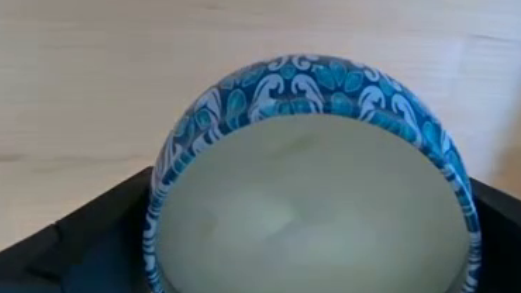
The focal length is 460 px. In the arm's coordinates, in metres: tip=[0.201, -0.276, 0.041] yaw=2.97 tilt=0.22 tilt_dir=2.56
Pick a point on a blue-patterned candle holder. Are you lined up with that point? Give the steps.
Blue-patterned candle holder: pixel (309, 213)
Spot straight below the gripper: (305, 188)
Offset right in the picture ~ -0.006 m
Offset up in the picture ~ 0.011 m, ignoring height (the point only appears below the landing spot because of the viewpoint)
Picture right, in the arm's axes = (cos(yaw), sin(yaw)) = (cos(2.97), sin(2.97)) = (-0.985, 0.171)
Picture up, in the arm's axes = (-sin(yaw), cos(yaw)) = (-0.171, -0.985)
Move = offset right * picture right + offset up * picture up = -0.006 * (-0.985, 0.171) + 0.011 * (-0.171, -0.985) = (0.004, -0.012) m
Target = tip + move = (0.201, -0.276) + (0.004, -0.012) = (0.205, -0.288) m
Distance to move = sqrt(0.004**2 + (-0.012)**2) = 0.013 m
Lined up (within 0.02 m)? 0.013 < 0.02, so yes
